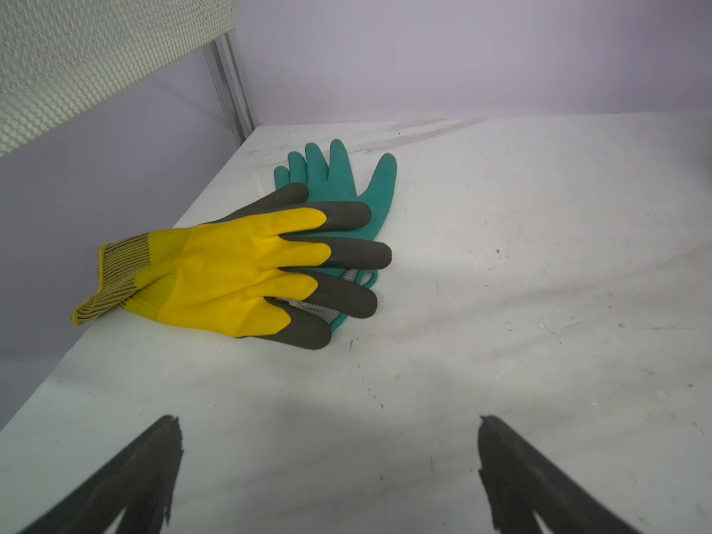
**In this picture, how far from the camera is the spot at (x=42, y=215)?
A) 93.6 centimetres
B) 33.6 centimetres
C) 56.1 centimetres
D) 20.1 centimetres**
D

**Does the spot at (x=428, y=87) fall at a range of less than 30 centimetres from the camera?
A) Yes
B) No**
B

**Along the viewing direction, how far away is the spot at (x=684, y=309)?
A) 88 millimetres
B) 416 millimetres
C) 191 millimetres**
C

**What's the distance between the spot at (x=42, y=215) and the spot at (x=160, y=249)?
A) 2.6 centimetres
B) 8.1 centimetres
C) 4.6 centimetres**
B

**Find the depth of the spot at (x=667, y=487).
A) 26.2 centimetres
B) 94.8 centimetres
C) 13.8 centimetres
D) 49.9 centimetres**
C

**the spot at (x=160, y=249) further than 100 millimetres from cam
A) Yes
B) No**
A

